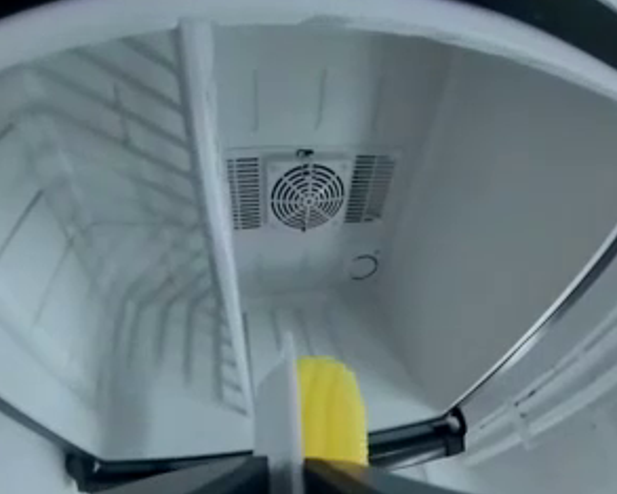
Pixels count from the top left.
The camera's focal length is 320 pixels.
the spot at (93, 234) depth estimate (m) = 0.313
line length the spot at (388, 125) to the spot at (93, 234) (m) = 0.332
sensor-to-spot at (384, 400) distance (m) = 0.344
